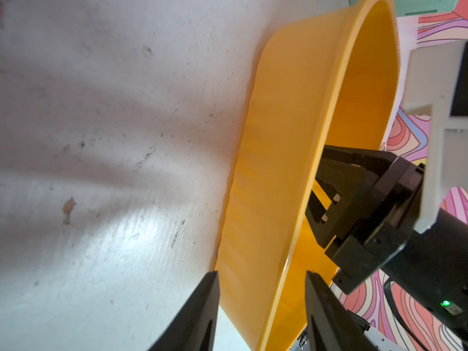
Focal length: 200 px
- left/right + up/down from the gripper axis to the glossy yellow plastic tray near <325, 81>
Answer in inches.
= 1.2 right and 3.2 up
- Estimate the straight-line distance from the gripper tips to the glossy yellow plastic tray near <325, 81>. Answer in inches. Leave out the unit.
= 3.7
